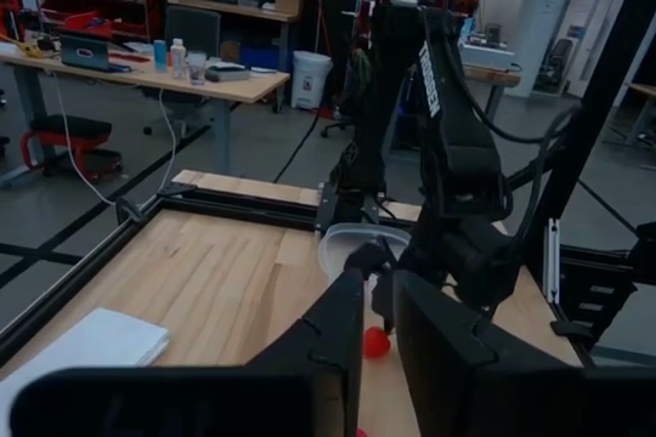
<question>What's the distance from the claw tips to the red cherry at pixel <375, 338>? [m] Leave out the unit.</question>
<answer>0.432</answer>
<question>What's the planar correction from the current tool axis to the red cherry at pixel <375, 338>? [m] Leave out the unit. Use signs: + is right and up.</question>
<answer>[0.034, -0.266]</answer>
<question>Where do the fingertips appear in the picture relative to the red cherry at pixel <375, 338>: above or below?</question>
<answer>above</answer>
